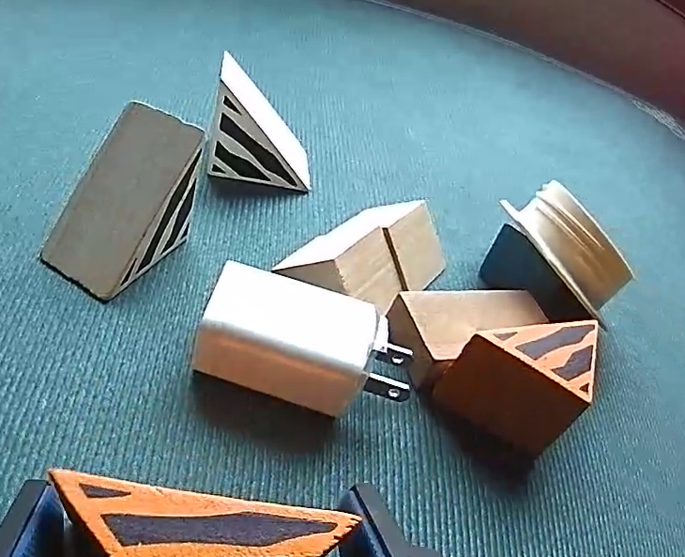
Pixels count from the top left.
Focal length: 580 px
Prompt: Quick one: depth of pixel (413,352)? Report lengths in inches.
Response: Somewhere near 6.5 inches.

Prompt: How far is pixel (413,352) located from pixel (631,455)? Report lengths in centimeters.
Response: It comes to 9.6 centimeters.

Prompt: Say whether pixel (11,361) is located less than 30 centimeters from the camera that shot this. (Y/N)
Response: Y

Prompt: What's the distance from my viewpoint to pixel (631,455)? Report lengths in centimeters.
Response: Depth: 18.4 centimeters.

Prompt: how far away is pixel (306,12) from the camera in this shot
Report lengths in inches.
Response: It's roughly 16.3 inches from the lens.

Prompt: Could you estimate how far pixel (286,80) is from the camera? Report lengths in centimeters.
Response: Around 30.5 centimeters.

